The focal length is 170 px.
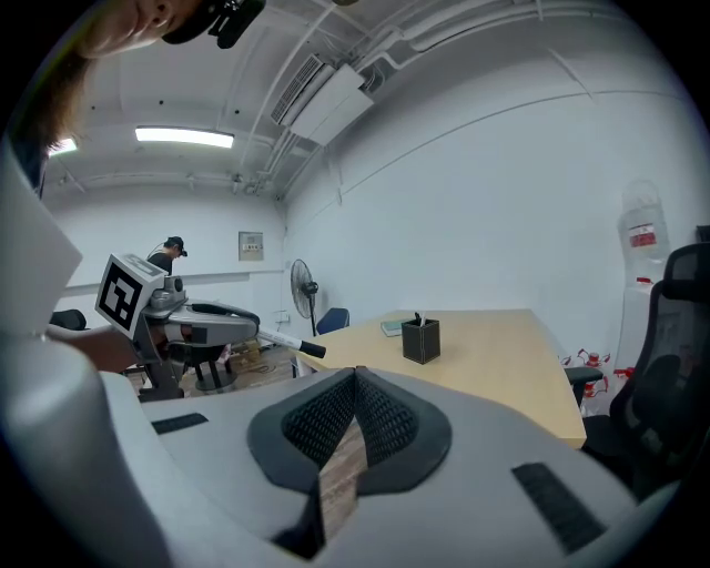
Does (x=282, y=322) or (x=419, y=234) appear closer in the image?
(x=419, y=234)

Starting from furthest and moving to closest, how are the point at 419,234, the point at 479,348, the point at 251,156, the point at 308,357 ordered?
the point at 251,156 > the point at 419,234 > the point at 308,357 > the point at 479,348

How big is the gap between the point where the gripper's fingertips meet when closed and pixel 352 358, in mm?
496

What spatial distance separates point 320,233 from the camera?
2.260 m

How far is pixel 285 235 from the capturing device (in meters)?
3.151

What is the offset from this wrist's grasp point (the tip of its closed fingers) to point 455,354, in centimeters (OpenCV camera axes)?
(32.6, 17.5, 36.4)

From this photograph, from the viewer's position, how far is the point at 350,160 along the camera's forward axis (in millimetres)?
1729

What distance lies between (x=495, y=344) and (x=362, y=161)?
6.474 feet

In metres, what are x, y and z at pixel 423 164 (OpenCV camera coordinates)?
(0.548, -0.974, 1.151)

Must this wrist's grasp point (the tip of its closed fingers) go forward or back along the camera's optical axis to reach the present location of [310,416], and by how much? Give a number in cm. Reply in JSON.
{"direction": "back", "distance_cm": 4.1}

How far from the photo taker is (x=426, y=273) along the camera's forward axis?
1249 mm

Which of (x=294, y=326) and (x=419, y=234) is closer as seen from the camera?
(x=419, y=234)

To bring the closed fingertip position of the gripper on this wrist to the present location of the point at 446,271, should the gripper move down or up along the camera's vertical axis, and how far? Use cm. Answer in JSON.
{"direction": "up", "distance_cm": 14.4}

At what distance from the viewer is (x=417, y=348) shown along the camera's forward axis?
1.516 feet

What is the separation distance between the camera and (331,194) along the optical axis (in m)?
2.020

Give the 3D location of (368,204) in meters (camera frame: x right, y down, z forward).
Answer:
(0.128, -0.800, 1.601)

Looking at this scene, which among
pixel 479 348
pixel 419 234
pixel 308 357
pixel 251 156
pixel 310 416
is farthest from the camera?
pixel 251 156

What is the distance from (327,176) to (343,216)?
0.737 m

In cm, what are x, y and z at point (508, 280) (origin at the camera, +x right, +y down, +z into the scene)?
(94.9, -2.2, 83.3)

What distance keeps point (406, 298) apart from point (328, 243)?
125.8 cm

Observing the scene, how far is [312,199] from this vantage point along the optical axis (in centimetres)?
235.8

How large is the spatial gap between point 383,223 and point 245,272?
8.329ft

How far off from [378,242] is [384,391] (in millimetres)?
1555

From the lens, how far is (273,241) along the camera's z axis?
3019 millimetres

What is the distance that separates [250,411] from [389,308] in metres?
1.529

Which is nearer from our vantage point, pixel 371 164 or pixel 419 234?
pixel 419 234

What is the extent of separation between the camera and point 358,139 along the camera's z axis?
5.250 feet
